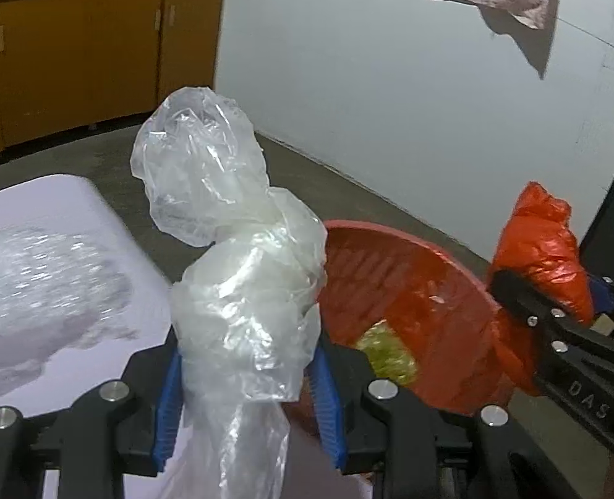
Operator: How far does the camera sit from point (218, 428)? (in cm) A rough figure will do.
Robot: Approximately 9 cm.
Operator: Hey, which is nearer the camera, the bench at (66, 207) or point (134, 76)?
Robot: I'd say the bench at (66, 207).
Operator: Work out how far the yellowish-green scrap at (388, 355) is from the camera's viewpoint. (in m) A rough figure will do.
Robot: Roughly 0.34 m from the viewpoint.
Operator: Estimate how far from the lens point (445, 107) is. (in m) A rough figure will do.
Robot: Its depth is about 1.24 m.
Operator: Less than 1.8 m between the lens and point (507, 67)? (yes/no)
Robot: Yes
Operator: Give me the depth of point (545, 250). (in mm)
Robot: Its depth is about 161 mm.
